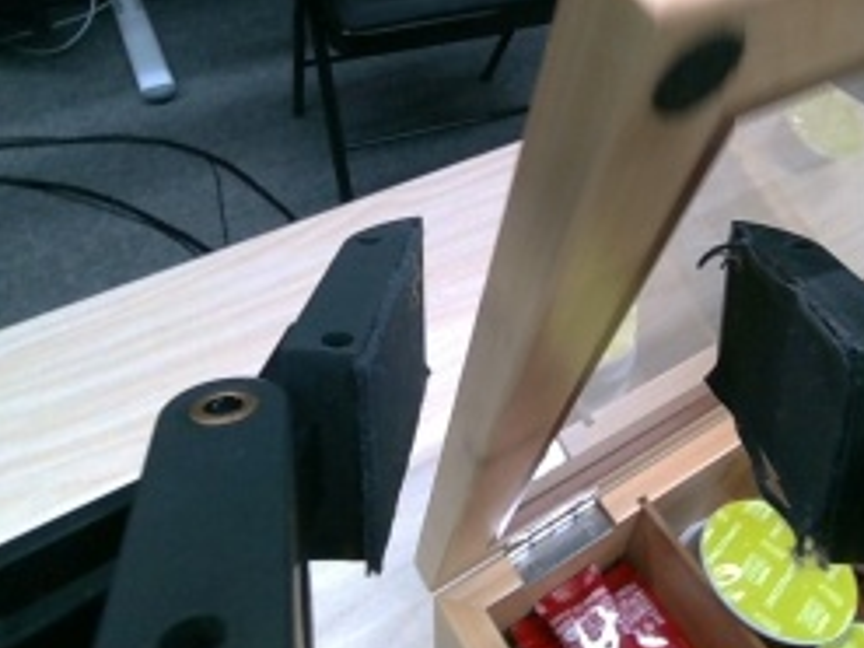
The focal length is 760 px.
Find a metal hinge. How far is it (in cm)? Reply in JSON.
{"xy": [554, 541], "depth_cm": 25.9}
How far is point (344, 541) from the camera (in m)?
0.08
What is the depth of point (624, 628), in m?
0.26
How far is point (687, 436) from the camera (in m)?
0.29
